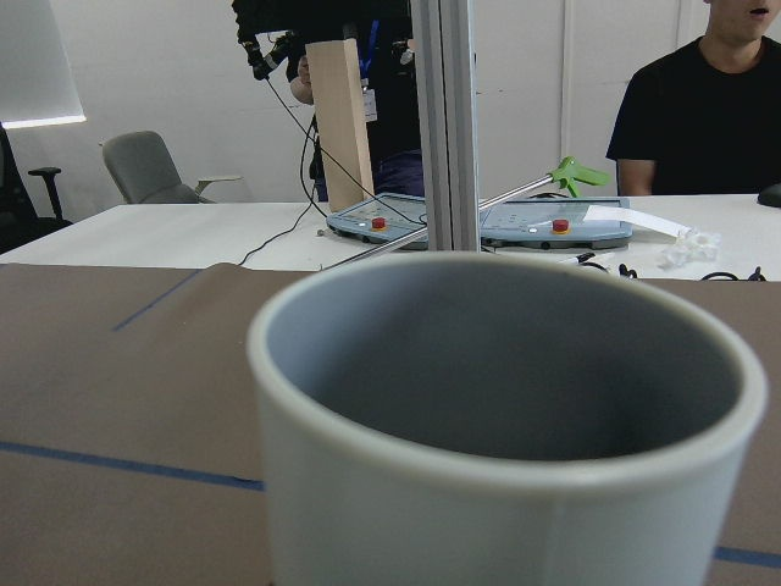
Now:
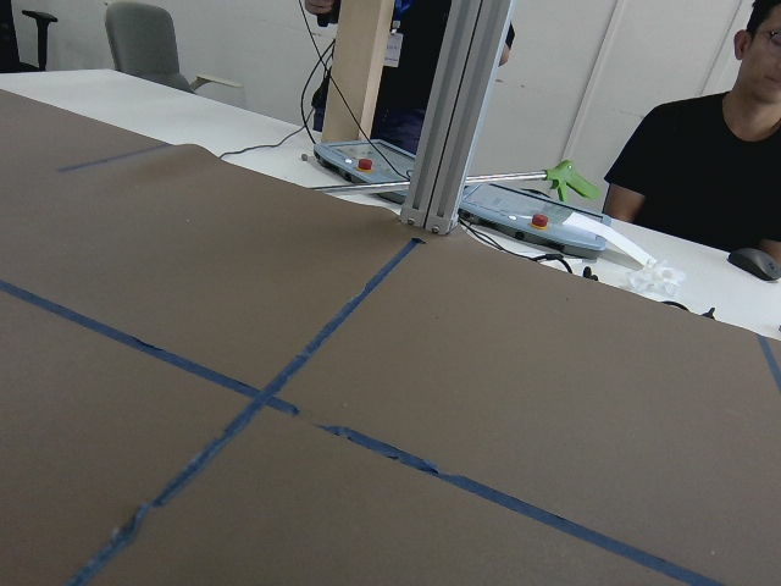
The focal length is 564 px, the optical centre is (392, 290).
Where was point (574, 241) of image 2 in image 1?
[600, 235]
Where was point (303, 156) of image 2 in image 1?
[319, 232]
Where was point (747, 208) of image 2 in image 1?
[760, 143]
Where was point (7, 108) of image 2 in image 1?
[51, 281]
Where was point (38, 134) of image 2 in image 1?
[85, 299]
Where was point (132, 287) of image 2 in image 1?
[214, 426]
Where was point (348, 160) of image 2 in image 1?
[361, 224]
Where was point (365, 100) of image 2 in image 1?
[359, 160]
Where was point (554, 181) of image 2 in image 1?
[561, 180]
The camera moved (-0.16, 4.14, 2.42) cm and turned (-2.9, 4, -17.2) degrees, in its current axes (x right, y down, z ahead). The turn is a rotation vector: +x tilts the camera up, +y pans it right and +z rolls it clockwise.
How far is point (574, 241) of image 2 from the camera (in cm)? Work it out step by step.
In image 1: (600, 235)
Lens distortion: small
Corrected for the turn = (600, 235) rotated by (2.9, -4, 17.2) degrees = (568, 265)
Parallax in y = 265 - 241 = 24 px
Pixels from centre = 265 - 290 = -25 px
Depth = (focal length * move down - pixels from centre * move ahead) / parallax = (564 * 4.14 - (-25) * 2.42) / 24 = (2334.96 - (-60.5)) / 24 = 2395.46 / 24 = 99.8 cm
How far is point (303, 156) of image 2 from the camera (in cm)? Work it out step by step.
In image 1: (319, 232)
Lens distortion: small
Corrected for the turn = (319, 232) rotated by (2.9, -4, 17.2) degrees = (304, 177)
Parallax in y = 177 - 156 = 21 px
Pixels from centre = 177 - 290 = -113 px
Depth = (focal length * move down - pixels from centre * move ahead) / parallax = (564 * 4.14 - (-113) * 2.42) / 21 = (2334.96 - (-273.46)) / 21 = 2608.42 / 21 = 124.2 cm
